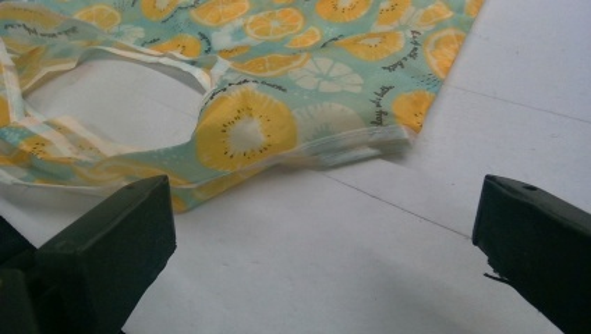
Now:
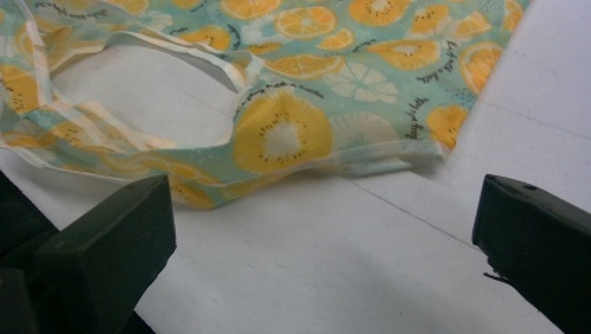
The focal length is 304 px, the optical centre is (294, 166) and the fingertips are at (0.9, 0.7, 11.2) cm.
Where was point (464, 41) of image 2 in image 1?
[428, 29]
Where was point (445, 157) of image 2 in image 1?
[412, 141]
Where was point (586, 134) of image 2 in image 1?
[550, 109]
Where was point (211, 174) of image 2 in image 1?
[178, 175]
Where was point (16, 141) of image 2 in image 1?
out of view
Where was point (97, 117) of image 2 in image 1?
[68, 130]
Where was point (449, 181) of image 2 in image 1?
[419, 165]
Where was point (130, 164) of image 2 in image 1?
[103, 174]
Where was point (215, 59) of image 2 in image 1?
[185, 65]
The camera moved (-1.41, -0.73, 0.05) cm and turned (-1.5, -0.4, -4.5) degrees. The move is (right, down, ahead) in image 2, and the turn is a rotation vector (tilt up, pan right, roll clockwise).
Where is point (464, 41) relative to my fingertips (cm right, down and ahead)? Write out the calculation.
Match in image 1: (428, 29)
Lens distortion: small
With the camera's turn undone = (428, 29) rotated by (1.5, 0.4, 4.5) degrees = (443, 30)
Shift in x = 443 - 464 = -21 px
Pixels from centre = 443 - 294 = 149 px
Depth = (focal length × move right - pixels from centre × move ahead) / shift = (304 × (-1.41) - 149 × 0.05) / (-21) = (-428.64 - 7.45) / (-21) = -436.09 / (-21) = 20.8 cm
Right of the camera ≈ 11.7 cm
Down from the camera ≈ -8.7 cm
From the fingertips = (right, down, depth) - fingertips = (11.7, -8.7, 20.8) - (0.9, 0.7, 11.2) = (10.8, -9.4, 9.6) cm
Between the fingers? no
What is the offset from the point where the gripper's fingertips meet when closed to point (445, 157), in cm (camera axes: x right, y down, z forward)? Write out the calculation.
Match in image 1: (412, 141)
Lens distortion: small
With the camera's turn undone = (412, 141) rotated by (1.5, 0.4, 4.5) degrees = (417, 142)
Shift in x = 417 - 445 = -28 px
Pixels from centre = 417 - 294 = 123 px
Depth = (focal length × move right - pixels from centre × move ahead) / shift = (304 × (-1.41) - 123 × 0.05) / (-28) = (-428.64 - 6.15) / (-28) = -434.79 / (-28) = 15.5 cm
Right of the camera = (x - centre x) × depth / focal length = (445 - 294) × 15.5 / 304 = 7.7 cm
Down from the camera = (y - centre y) × depth / focal length = (157 - 166) × 15.5 / 304 = -0.5 cm
From the fingertips = (right, down, depth) - fingertips = (7.7, -0.5, 15.5) - (0.9, 0.7, 11.2) = (6.8, -1.2, 4.3) cm
Between the fingers? no
